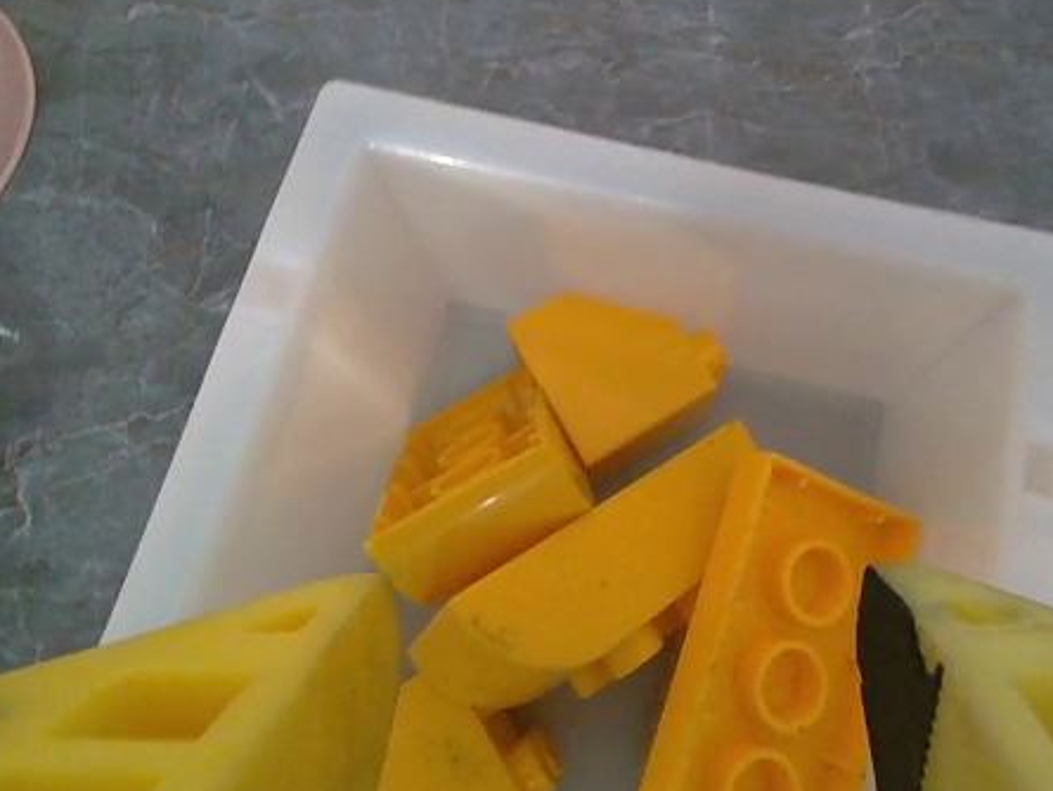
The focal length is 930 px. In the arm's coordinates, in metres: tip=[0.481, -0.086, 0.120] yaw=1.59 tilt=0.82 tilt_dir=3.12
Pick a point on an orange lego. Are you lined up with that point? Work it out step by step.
Orange lego: at (580, 612)
Spot straight below the gripper: (610, 622)
Error right in the image ≈ -0.004 m
Error up in the image ≈ 0.002 m
Image right, in the arm's axes = (cos(yaw), sin(yaw)) = (cos(1.59), sin(1.59)) = (-0.019, 1.000)
Image up, in the arm's axes = (-sin(yaw), cos(yaw)) = (-1.000, -0.019)
Move = error right × image right + error up × image up = -0.004 × (-0.019, 1.000) + 0.002 × (-1.000, -0.019) = (-0.002, -0.004) m
New position = tip + move = (0.481, -0.086) + (-0.002, -0.004) = (0.479, -0.090) m
Length of the move = √((-0.002)² + (-0.004)²) = 0.004 m
Lined up (within 0.02 m)? 0.004 < 0.02, so yes
